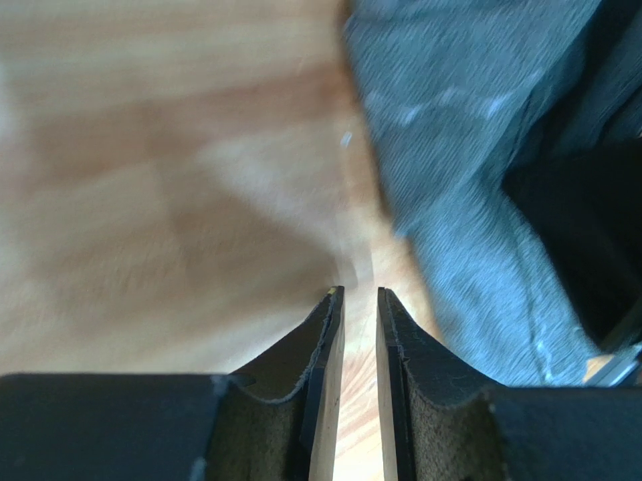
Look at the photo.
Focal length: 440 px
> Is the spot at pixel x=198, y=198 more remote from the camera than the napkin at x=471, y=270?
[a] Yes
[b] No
b
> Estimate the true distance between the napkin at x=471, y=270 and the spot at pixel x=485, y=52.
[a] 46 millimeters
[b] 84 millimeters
b
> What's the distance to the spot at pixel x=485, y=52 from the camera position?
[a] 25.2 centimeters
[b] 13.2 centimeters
b
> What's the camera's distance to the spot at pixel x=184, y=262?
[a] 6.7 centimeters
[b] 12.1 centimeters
b
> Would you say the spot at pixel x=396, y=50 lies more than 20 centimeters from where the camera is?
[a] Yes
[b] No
b
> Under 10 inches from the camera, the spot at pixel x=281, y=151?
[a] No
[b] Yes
b
